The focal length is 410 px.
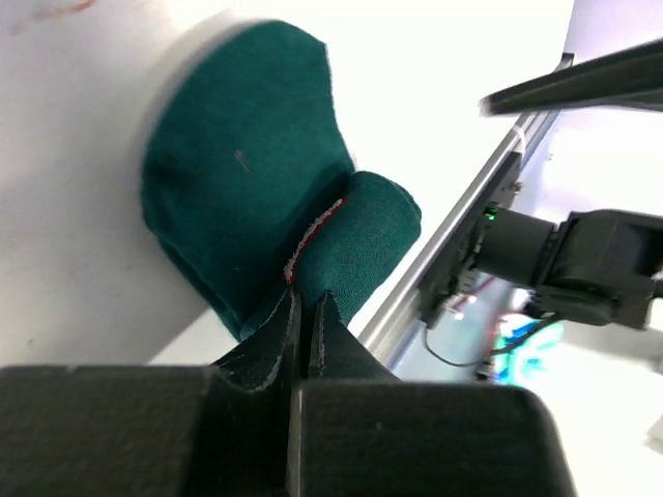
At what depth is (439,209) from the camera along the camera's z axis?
310 millimetres

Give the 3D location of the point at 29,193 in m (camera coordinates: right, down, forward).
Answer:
(-0.068, -0.013, 0.091)

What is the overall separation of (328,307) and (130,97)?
78mm

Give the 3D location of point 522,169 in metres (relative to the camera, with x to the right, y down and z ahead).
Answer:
(0.222, -0.094, 0.464)

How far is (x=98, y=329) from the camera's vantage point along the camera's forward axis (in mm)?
117

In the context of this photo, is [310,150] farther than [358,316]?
No

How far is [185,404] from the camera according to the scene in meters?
0.032

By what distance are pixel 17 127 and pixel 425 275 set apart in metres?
0.284

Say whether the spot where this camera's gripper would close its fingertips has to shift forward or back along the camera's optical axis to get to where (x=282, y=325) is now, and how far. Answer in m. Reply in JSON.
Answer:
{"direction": "back", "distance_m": 0.043}

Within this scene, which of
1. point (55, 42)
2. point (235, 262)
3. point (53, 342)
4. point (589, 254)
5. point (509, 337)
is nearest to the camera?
point (55, 42)

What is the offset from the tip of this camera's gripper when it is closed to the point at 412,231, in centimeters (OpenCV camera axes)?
(4.1, -2.6, 2.2)

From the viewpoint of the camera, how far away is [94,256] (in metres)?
0.108

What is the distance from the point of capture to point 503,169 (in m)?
0.394

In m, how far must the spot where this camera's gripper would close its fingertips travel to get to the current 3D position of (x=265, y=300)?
0.019

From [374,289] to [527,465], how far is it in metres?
0.134

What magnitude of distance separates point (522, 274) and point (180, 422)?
1.179 ft

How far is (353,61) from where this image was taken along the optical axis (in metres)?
0.166

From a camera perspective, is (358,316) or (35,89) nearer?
(35,89)

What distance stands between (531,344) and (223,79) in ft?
2.406

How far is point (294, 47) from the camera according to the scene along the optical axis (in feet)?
0.440

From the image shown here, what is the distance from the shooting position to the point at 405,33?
190 millimetres

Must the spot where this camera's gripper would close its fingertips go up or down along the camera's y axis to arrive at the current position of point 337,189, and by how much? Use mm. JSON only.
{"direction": "up", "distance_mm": 44}

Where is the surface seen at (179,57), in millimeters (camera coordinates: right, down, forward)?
(-40, -52, 108)

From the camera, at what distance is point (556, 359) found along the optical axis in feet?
2.307

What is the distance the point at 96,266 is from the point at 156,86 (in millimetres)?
51

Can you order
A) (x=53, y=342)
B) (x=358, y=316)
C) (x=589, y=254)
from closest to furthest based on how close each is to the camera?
(x=53, y=342)
(x=358, y=316)
(x=589, y=254)

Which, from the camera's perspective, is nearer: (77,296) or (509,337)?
(77,296)
